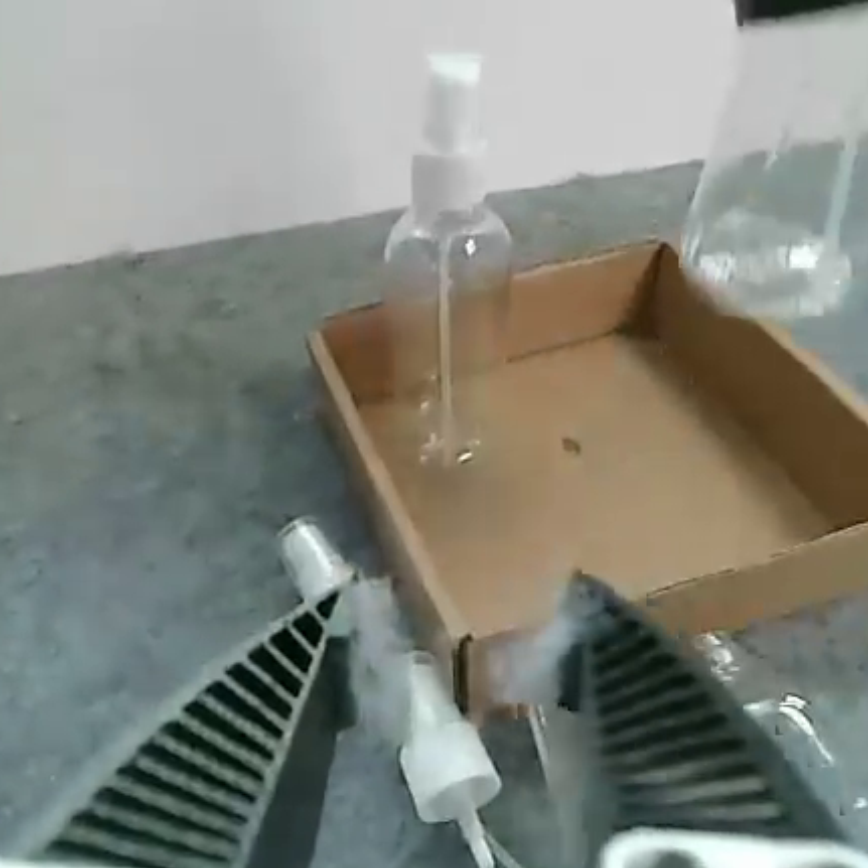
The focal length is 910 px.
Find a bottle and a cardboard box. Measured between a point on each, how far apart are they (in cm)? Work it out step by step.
Bottle: pixel (450, 254), depth ≈ 28.5 cm
Cardboard box: pixel (677, 456), depth ≈ 34.1 cm
Gap in the image plane ≈ 10.8 cm
Depth gap = 34.1 - 28.5 = 5.6 cm
Distance = sqrt(gap in the image plane^2 + depth gap^2) = sqrt(10.8^2 + 5.6^2) = 12.2 cm
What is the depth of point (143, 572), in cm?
31.4
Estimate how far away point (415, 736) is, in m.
0.244
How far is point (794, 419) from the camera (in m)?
0.312
